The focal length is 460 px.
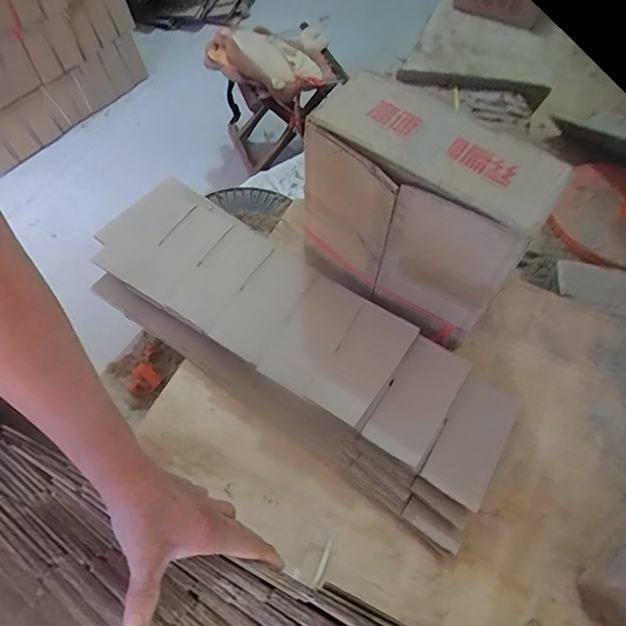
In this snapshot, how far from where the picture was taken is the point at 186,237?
729 millimetres

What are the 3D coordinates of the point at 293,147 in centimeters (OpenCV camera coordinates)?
(-5.8, -49.1, 136.8)

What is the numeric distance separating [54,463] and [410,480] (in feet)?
1.268

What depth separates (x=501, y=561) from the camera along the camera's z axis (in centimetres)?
55.5

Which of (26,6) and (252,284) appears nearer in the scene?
(252,284)

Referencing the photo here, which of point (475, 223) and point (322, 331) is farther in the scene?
point (322, 331)

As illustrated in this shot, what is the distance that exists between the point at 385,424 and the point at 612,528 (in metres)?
0.312

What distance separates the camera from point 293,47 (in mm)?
1072

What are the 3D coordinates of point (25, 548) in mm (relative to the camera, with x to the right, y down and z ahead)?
(-241, 197, 386)

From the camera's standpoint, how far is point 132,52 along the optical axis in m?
1.442

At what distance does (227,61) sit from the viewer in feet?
3.428

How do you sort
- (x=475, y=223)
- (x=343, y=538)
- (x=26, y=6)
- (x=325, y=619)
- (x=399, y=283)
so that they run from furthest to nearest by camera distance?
(x=26, y=6) > (x=399, y=283) > (x=343, y=538) > (x=475, y=223) > (x=325, y=619)

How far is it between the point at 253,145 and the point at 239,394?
1.009m

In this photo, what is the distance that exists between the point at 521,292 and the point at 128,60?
1375 millimetres

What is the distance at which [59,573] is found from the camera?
1.239 feet

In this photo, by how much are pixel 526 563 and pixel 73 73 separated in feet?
5.310

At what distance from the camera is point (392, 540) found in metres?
0.563

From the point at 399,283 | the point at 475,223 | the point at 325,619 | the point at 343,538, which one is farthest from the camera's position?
the point at 399,283

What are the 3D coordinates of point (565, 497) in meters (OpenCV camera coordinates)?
(0.328, 0.239, 0.599)

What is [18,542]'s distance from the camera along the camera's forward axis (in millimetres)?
389

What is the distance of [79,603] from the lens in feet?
1.206

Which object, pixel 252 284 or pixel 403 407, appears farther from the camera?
pixel 252 284

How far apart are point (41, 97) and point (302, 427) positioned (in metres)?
1.323
